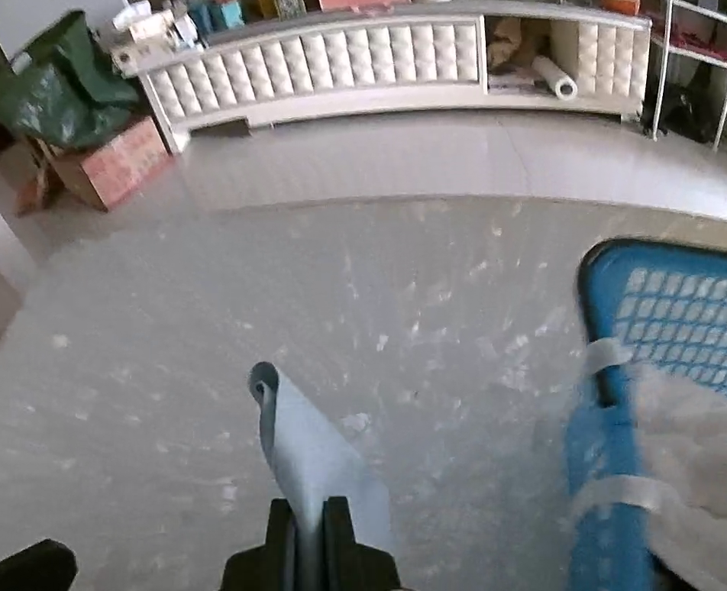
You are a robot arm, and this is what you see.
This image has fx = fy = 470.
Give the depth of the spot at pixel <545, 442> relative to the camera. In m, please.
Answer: 0.27
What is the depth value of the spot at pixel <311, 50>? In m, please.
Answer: 1.39
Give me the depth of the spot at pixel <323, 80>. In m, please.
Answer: 1.47
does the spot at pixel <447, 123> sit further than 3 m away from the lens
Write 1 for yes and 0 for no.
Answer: 0
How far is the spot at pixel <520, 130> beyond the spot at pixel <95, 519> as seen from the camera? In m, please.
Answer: 1.17
